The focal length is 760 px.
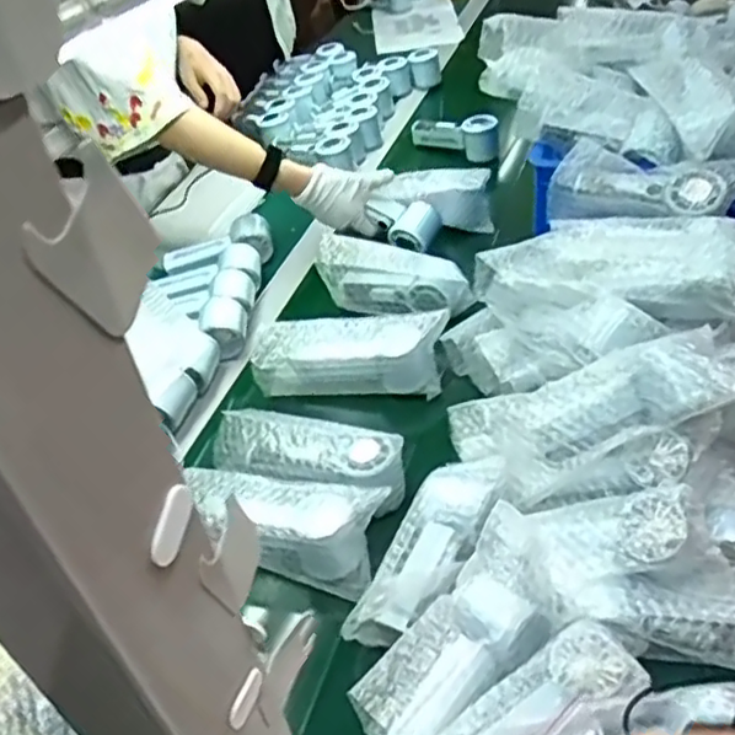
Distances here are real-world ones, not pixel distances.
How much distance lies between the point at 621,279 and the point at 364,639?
0.407m

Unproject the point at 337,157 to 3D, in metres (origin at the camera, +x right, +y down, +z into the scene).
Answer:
(-0.048, -0.333, 1.209)

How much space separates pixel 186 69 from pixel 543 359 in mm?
710

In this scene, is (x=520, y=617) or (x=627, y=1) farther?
(x=627, y=1)

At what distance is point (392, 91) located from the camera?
1.395 m

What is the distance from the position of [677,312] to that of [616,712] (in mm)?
357

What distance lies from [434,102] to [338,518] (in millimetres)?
1040

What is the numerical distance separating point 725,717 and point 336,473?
36.4cm

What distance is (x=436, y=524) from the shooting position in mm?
657

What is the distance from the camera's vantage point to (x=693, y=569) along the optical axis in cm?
57.8

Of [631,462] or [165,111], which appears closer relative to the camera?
[631,462]

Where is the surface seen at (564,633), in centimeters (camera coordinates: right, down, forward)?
(14.5, 19.6, 56.0)

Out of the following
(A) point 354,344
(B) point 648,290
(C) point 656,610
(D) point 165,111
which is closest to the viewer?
(C) point 656,610

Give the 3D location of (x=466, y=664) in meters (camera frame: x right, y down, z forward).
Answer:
(0.071, 0.214, 0.548)

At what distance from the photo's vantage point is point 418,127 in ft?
4.162

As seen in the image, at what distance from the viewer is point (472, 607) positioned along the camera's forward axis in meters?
0.583

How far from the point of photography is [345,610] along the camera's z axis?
706 millimetres

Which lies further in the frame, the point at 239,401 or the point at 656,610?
the point at 239,401

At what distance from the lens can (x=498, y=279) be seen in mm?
806

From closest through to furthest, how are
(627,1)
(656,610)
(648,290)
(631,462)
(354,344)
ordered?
1. (656,610)
2. (631,462)
3. (648,290)
4. (354,344)
5. (627,1)

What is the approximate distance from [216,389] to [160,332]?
92 mm

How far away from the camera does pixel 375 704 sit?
1.811 feet

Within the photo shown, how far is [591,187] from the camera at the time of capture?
83.2 centimetres
